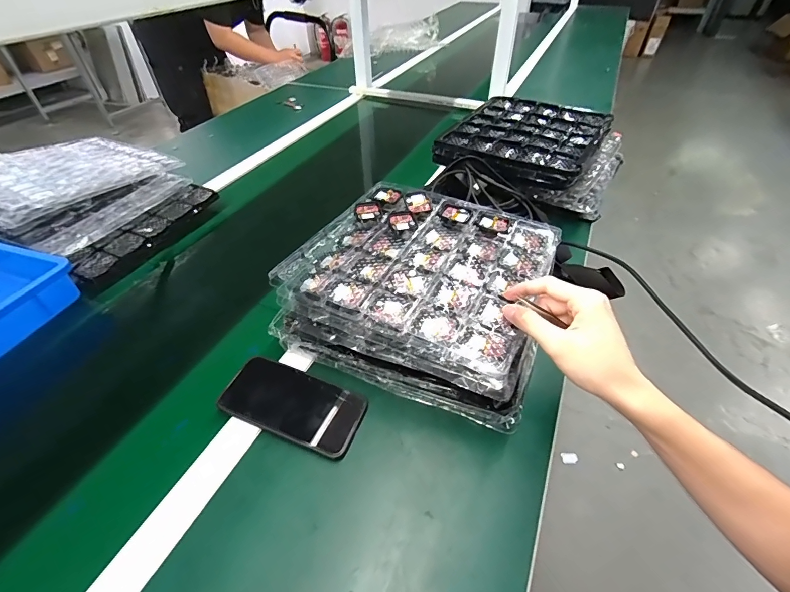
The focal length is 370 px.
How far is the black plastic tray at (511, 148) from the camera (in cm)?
74.1
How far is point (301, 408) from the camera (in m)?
0.427
